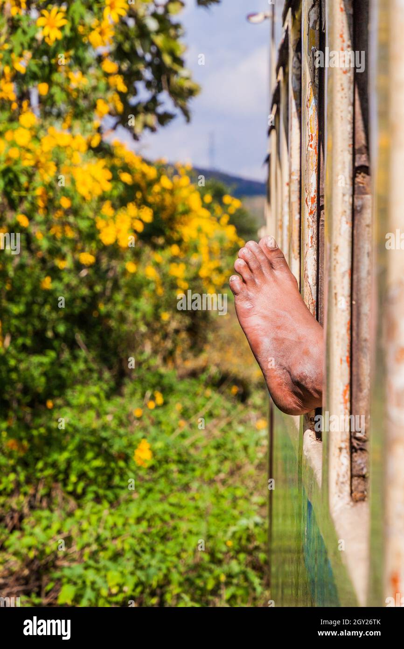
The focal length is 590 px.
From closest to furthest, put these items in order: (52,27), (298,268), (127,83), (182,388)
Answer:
1. (298,268)
2. (52,27)
3. (127,83)
4. (182,388)

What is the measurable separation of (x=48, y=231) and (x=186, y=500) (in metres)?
2.47

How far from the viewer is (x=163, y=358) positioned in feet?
25.4

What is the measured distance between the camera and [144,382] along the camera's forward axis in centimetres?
659

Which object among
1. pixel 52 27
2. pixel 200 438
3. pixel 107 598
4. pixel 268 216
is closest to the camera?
pixel 52 27

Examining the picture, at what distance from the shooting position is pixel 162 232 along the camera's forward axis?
23.2ft

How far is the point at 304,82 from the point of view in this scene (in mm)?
1260

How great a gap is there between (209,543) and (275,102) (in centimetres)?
277

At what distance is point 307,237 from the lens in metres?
1.25

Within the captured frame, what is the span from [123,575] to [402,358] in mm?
3212

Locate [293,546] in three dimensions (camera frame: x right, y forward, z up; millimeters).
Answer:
(238, 1556, -581)

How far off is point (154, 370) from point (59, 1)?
4.63m

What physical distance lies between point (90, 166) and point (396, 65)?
445cm

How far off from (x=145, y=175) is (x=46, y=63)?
12.4 feet

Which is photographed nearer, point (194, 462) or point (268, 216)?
point (268, 216)

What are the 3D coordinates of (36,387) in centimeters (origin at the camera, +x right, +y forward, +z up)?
(-136, 490, -52)

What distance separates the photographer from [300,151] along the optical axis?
5.25 ft

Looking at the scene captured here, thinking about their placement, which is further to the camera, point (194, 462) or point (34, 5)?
point (194, 462)

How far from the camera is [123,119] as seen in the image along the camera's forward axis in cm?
488

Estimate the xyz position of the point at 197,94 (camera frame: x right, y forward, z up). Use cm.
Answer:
(-4, 536, 207)

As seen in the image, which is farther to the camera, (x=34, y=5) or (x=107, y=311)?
(x=107, y=311)

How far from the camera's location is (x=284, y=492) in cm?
202

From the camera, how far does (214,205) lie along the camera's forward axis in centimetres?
841
